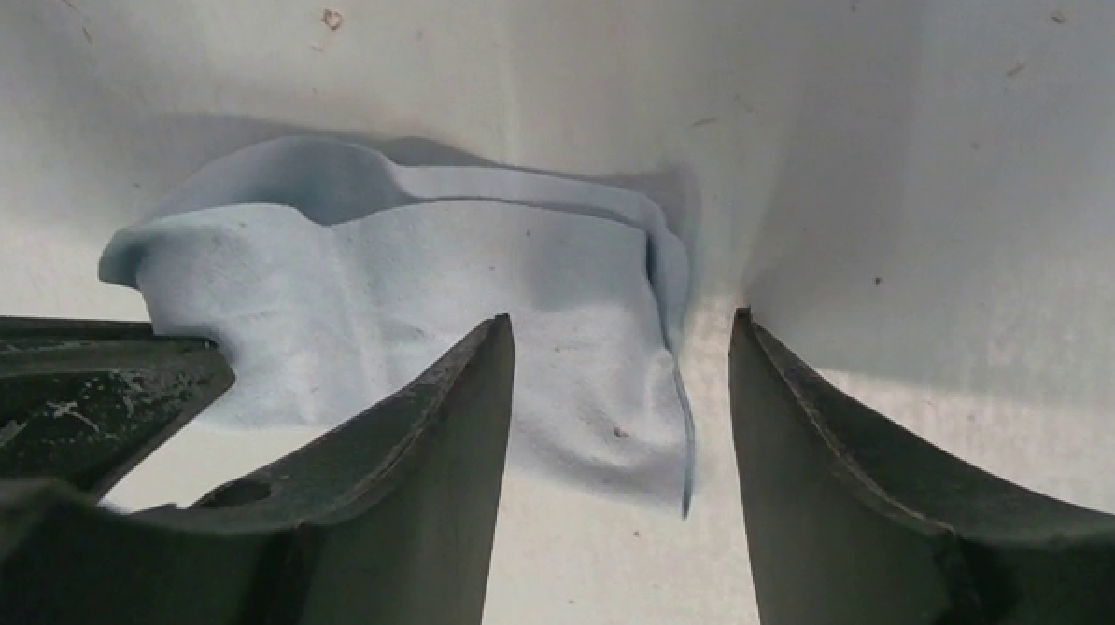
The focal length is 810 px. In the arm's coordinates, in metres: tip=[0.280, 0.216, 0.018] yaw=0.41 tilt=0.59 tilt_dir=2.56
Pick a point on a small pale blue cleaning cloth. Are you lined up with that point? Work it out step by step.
Small pale blue cleaning cloth: pixel (327, 258)
Going straight down, the gripper lands at: (633, 322)
Gap right in the picture: about -0.063 m
Gap up in the picture: about 0.008 m
Picture right, in the arm's axes = (cos(yaw), sin(yaw)) = (cos(0.41), sin(0.41)) = (0.917, 0.399)
Picture up, in the arm's axes = (-sin(yaw), cos(yaw)) = (-0.399, 0.917)
Move = gap right * picture right + gap up * picture up = -0.063 * (0.917, 0.399) + 0.008 * (-0.399, 0.917) = (-0.061, -0.018) m
Goal = tip + move = (0.280, 0.216) + (-0.061, -0.018) = (0.219, 0.198) m
Distance to move = sqrt((-0.061)^2 + (-0.018)^2) = 0.064 m
Lined up (within 0.02 m)? 0.064 >= 0.02, so no
